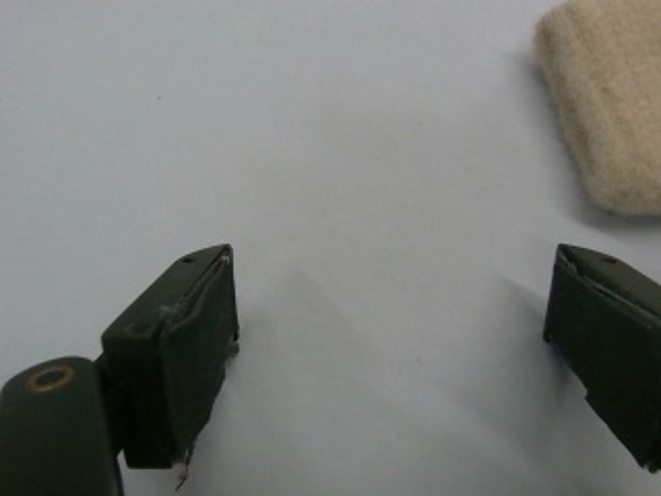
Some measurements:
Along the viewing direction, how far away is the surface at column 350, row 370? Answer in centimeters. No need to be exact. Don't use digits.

Ten centimetres.

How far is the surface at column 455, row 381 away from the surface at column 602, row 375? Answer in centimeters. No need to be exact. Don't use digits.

Three centimetres.

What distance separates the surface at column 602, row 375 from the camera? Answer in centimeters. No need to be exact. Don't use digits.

Seven centimetres.

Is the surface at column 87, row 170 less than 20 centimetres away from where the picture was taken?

Yes.

